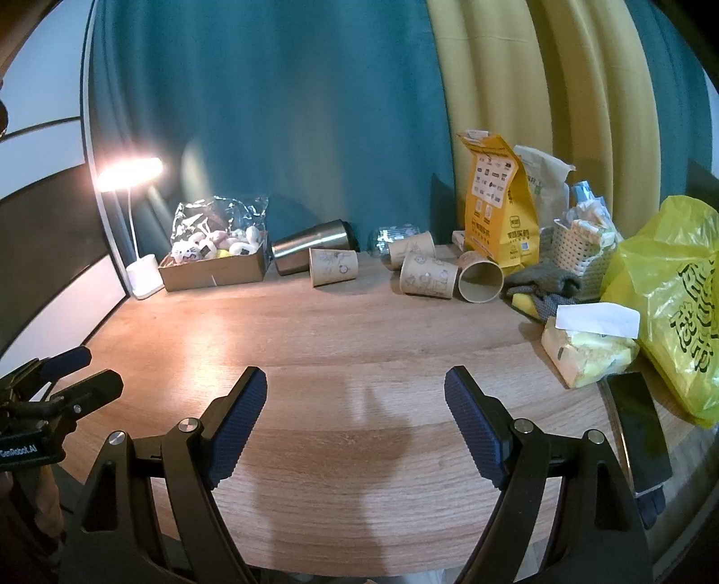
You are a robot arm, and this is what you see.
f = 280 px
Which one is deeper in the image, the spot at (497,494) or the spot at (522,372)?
the spot at (522,372)
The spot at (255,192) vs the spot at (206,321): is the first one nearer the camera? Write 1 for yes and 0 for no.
0
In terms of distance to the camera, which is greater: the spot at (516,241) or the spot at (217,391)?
the spot at (516,241)
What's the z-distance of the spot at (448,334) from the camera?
35.7 cm
